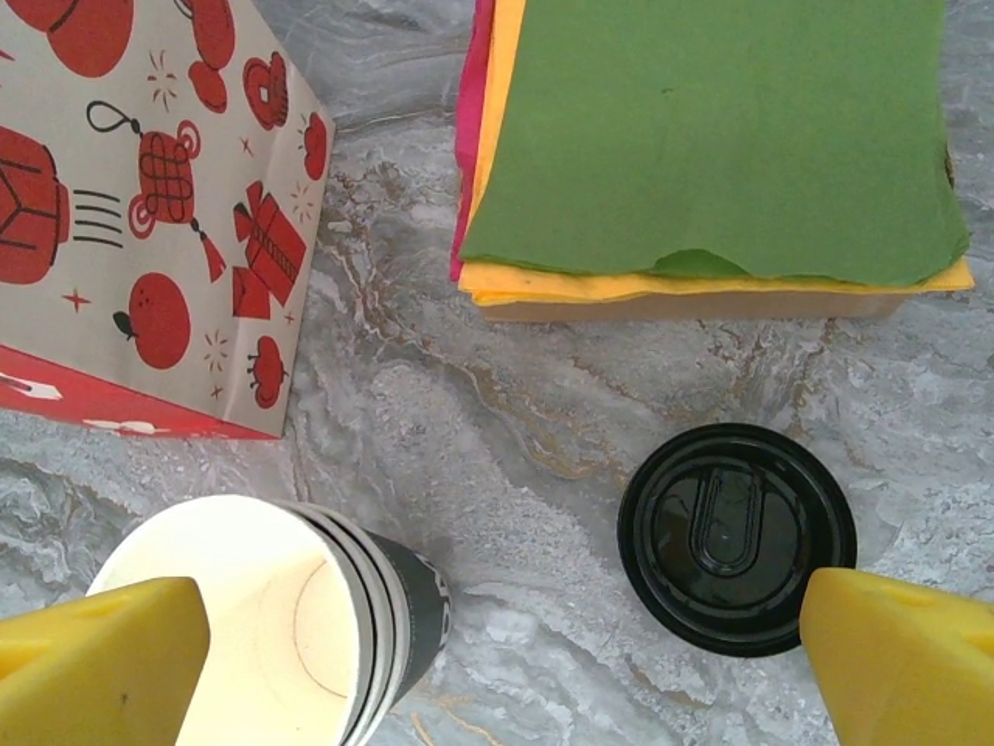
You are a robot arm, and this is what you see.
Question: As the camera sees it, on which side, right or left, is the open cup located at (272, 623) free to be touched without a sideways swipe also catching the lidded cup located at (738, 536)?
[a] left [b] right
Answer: a

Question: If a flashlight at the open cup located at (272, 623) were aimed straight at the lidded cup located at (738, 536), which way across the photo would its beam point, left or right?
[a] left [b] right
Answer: b

